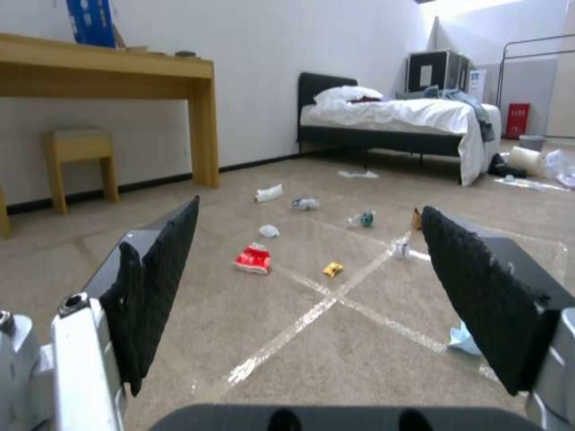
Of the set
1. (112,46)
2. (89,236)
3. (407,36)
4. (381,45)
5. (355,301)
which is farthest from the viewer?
(407,36)

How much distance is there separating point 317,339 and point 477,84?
6.40m

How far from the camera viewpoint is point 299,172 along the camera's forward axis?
10.219 ft

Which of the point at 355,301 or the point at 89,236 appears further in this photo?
the point at 89,236

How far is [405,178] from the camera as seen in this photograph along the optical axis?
9.427ft

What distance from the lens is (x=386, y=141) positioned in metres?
3.08

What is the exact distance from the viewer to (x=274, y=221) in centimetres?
182.5

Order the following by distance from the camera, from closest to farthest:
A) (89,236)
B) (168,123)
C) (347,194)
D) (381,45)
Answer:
(89,236) < (347,194) < (168,123) < (381,45)

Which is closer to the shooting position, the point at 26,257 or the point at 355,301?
the point at 355,301

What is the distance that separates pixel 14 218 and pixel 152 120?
1078mm

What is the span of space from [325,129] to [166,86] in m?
1.86

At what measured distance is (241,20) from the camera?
3000mm

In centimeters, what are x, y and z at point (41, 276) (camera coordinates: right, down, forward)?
(-103.2, 19.3, 121.9)

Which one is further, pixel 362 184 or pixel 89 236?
pixel 362 184

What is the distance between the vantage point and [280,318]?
98.6 centimetres

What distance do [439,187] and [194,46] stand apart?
2389mm

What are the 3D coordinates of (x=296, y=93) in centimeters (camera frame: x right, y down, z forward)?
(12.1, -116.7, 373.5)

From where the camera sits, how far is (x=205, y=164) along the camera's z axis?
254.9 centimetres

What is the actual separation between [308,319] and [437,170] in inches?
107.84

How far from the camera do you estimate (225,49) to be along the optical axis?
2.91m

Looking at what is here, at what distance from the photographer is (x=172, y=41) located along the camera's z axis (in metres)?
2.52

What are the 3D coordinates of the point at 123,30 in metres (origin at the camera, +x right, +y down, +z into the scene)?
(-1.260, -1.072, 2.236)

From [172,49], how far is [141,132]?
61.3 centimetres
